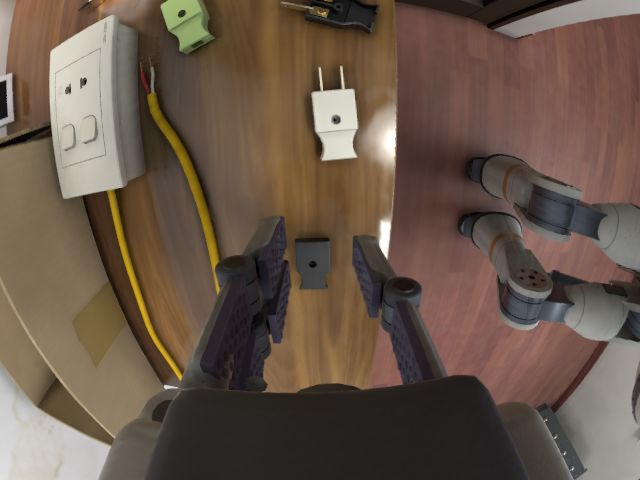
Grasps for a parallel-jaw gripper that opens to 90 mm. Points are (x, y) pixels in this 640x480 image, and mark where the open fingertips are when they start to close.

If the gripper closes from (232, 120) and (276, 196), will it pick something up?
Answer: No

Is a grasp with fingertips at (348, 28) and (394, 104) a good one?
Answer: No

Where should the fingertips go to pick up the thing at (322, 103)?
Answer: [[296, 129], [371, 121]]

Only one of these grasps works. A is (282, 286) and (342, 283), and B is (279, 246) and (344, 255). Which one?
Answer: B

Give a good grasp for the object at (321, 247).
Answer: [[280, 261], [343, 261]]

